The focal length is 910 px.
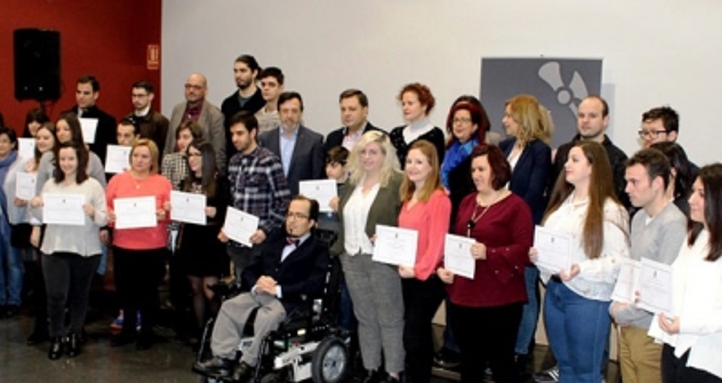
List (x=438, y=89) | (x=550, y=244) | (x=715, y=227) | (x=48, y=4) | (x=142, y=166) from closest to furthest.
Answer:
(x=715, y=227) < (x=550, y=244) < (x=142, y=166) < (x=438, y=89) < (x=48, y=4)

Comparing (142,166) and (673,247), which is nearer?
(673,247)

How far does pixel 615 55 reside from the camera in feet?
24.1

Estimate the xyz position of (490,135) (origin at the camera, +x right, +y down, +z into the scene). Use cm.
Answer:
(84, -36, 589)

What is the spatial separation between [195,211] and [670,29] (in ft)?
12.8

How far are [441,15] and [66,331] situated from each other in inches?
168

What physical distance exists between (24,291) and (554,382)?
4511 mm

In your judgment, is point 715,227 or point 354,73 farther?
point 354,73

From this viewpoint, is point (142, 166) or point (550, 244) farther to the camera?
point (142, 166)

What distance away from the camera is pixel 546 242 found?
4354mm

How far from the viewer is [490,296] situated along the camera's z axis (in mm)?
4604

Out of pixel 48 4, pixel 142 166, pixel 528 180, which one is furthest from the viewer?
pixel 48 4

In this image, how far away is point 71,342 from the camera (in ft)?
20.5

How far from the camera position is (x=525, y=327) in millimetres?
5425

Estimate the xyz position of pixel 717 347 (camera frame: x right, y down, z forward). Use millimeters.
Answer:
(1382, 605, 3533)

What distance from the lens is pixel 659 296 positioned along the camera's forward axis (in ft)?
12.1

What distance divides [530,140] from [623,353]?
62.2 inches

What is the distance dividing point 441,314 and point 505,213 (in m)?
2.18

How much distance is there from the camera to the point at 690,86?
7006mm

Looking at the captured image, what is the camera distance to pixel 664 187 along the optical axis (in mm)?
3939

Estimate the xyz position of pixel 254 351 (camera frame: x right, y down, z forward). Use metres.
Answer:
(-0.62, 0.93, 5.31)

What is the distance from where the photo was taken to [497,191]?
15.4 ft

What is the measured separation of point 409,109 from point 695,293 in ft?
8.63
